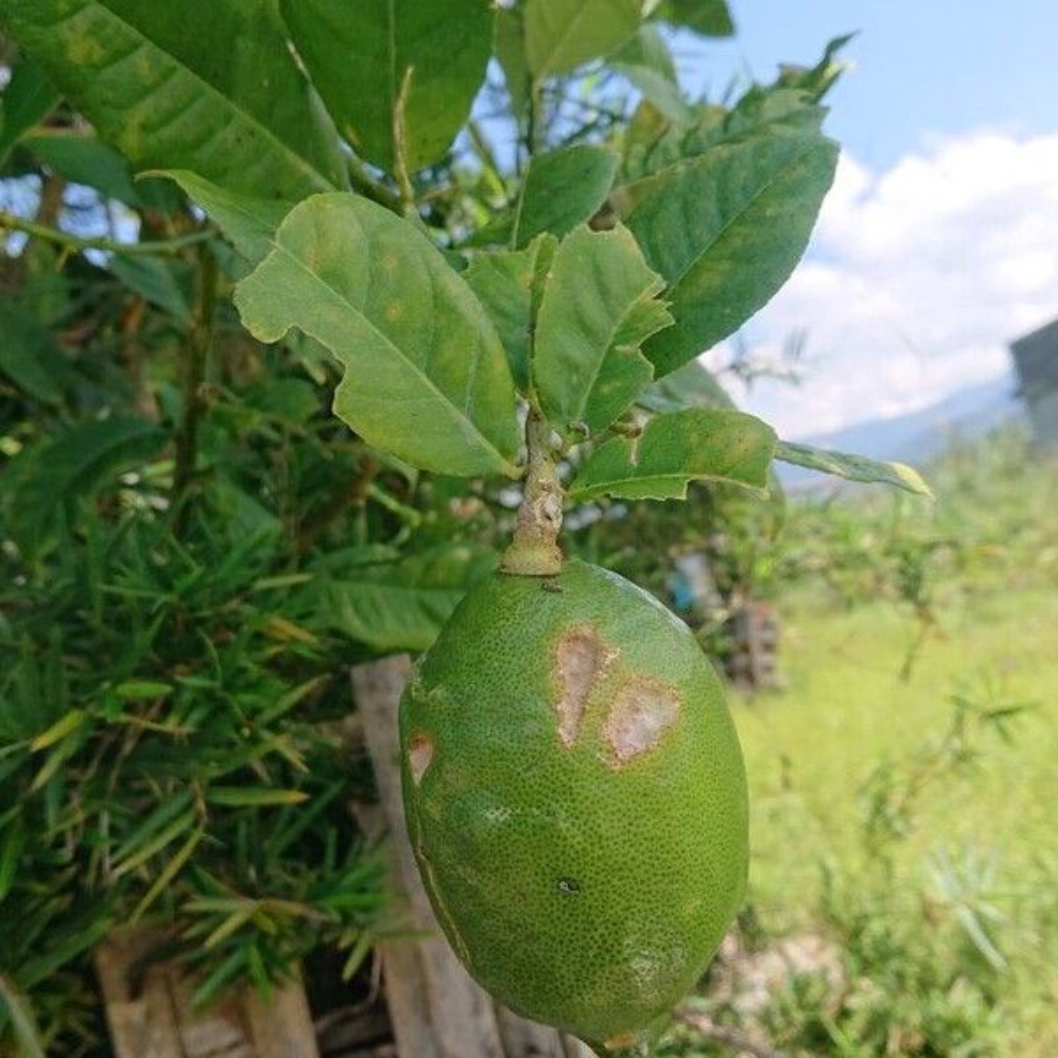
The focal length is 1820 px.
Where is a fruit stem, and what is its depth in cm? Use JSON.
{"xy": [538, 508], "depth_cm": 40.5}
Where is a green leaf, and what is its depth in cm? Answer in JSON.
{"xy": [390, 335], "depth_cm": 37.0}
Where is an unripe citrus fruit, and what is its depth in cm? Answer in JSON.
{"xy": [573, 797], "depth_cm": 37.9}
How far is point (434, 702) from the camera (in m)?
0.39
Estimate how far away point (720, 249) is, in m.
0.42
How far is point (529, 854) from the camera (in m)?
0.38
